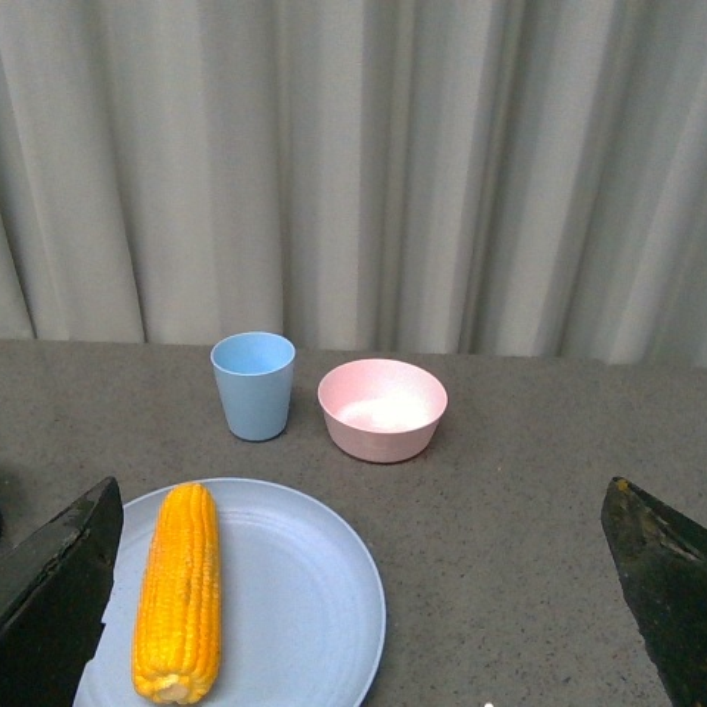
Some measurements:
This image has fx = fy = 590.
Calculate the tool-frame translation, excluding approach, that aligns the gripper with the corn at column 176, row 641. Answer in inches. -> left: 3.2 in, then down: 9.2 in
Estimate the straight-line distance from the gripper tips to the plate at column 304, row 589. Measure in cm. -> 34.0 cm
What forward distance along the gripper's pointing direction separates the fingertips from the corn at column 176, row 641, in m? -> 0.131 m
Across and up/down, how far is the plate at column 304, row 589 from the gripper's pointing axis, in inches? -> left: 0.3 in, then down: 10.8 in
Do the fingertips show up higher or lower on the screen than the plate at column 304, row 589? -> higher
